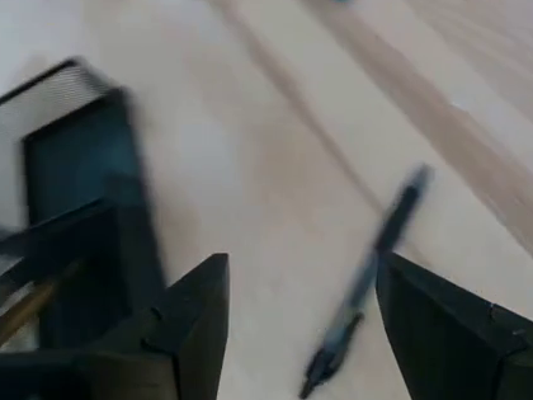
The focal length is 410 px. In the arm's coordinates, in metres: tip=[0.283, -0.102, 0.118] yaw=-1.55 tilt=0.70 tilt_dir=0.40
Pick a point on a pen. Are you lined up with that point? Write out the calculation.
Pen: at (366, 285)
Spot straight below the gripper: (354, 291)
Error right in the picture ≈ 0.007 m
Error up in the picture ≈ 0.004 m
Picture right, in the arm's axes = (cos(yaw), sin(yaw)) = (cos(-1.55), sin(-1.55)) = (0.021, -1.000)
Picture up, in the arm's axes = (-sin(yaw), cos(yaw)) = (1.000, 0.021)
Move = error right * picture right + error up * picture up = 0.007 * (0.021, -1.000) + 0.004 * (1.000, 0.021) = (0.004, -0.007) m
Goal = tip + move = (0.283, -0.102) + (0.004, -0.007) = (0.287, -0.109) m
Distance to move = sqrt(0.004^2 + (-0.007)^2) = 0.008 m
Lined up (within 0.02 m)? 0.008 < 0.02, so yes
